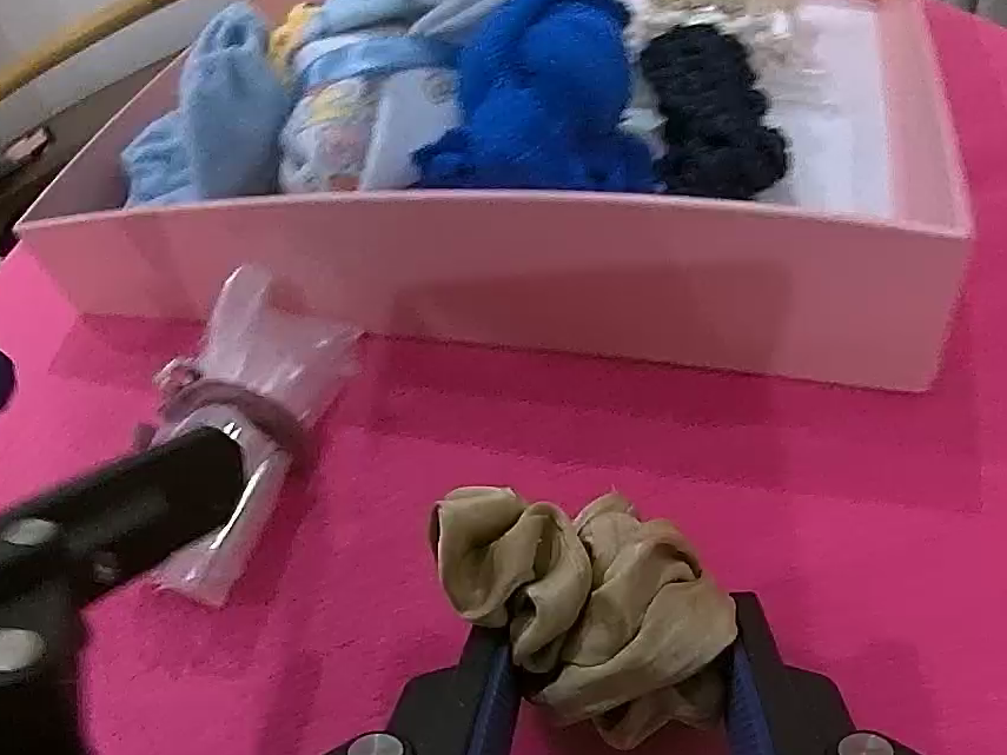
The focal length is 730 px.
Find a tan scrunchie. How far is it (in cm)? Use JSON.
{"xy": [646, 633], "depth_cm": 10.0}
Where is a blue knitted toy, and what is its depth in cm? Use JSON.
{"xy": [548, 80], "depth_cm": 17.2}
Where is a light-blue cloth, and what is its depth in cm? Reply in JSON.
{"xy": [213, 148], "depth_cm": 17.3}
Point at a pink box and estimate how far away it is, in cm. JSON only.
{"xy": [848, 298], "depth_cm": 13.9}
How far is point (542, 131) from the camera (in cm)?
17.1
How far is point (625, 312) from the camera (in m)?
0.159
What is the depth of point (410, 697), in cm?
8.9
